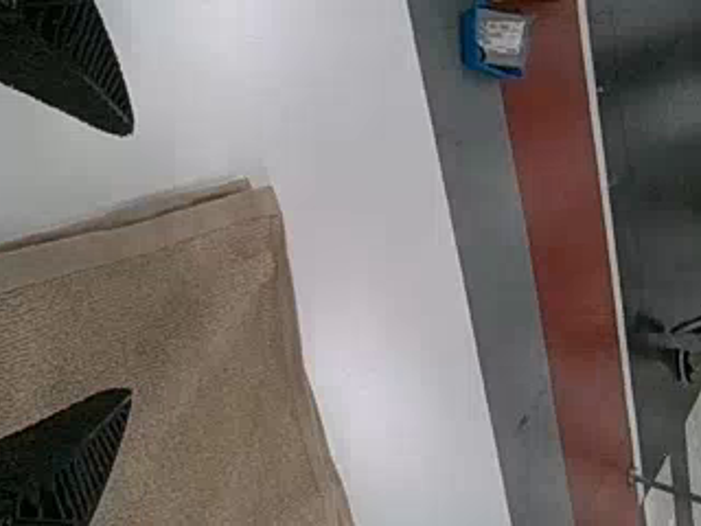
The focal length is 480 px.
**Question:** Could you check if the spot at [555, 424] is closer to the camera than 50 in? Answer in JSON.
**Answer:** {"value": false}

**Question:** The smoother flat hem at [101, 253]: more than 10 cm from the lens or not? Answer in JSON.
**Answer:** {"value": true}

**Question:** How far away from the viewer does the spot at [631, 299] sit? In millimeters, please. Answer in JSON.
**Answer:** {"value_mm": 2996}

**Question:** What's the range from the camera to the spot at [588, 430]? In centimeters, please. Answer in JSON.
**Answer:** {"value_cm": 259.3}

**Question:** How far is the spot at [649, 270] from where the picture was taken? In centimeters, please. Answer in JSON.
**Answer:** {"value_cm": 320.9}

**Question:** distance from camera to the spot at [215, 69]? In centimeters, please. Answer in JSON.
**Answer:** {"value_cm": 26.5}

